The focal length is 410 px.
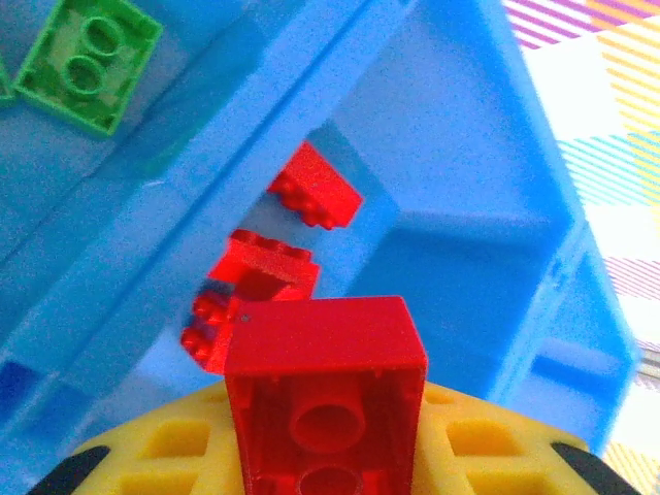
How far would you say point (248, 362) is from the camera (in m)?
0.062

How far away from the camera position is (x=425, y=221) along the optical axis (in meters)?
0.257

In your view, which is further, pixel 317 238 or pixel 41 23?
pixel 317 238

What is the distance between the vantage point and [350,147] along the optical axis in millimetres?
240

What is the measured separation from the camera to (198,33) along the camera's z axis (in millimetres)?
183

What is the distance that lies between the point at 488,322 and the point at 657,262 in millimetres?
329

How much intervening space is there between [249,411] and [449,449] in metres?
0.032

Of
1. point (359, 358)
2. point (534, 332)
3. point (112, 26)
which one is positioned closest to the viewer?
point (359, 358)

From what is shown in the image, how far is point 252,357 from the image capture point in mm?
63

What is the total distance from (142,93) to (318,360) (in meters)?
0.158

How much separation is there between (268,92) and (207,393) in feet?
0.220

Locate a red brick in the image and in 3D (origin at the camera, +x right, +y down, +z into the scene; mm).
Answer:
(325, 385), at (0, 22, 64)

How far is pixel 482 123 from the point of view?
17.4cm

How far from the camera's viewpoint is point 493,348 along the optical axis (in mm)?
181

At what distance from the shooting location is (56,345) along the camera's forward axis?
7.5 centimetres

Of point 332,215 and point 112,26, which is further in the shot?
point 332,215

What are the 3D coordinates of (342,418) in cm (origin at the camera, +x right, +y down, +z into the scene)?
(0.3, 2.8, 6.8)

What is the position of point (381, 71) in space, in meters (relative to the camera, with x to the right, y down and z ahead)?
(0.025, -0.079, 0.179)

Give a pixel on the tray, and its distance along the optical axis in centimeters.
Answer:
[464,134], 18.5 centimeters
